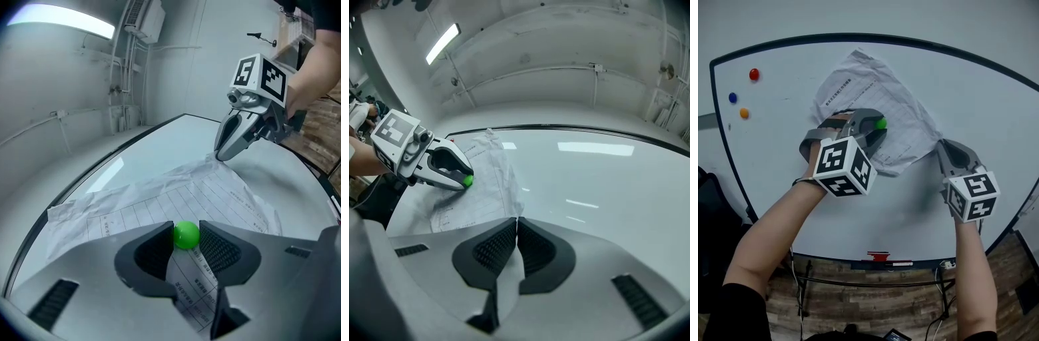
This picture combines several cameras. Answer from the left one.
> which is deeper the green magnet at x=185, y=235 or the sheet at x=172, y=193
It's the sheet.
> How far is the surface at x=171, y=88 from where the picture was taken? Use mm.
The depth is 1762 millimeters.
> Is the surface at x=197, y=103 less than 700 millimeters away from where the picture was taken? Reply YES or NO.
NO
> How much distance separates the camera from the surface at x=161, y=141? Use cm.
I'd estimate 27.6 centimeters.
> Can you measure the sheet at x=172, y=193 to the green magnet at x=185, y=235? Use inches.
approx 2.4 inches
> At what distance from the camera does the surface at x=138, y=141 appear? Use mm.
About 267 millimeters from the camera.
